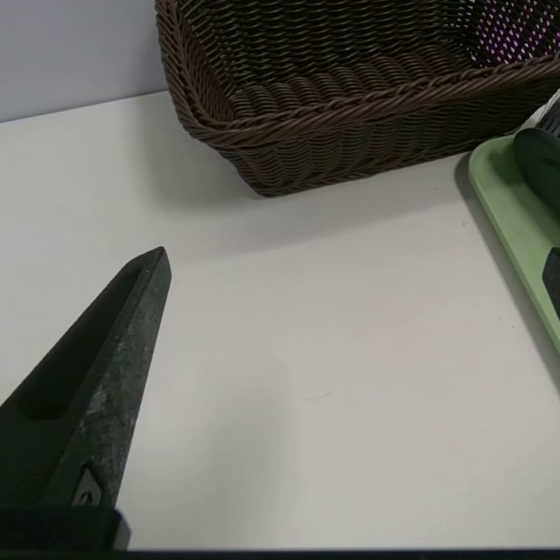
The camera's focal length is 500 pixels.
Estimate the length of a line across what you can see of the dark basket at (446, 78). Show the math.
Actual size ≈ 26.7 cm
Edge pixels: (172, 98), (549, 98)
Size in pixels = 549 - 172 = 377 px
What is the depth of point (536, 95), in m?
0.357
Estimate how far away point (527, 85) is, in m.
0.332
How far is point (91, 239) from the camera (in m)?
0.396
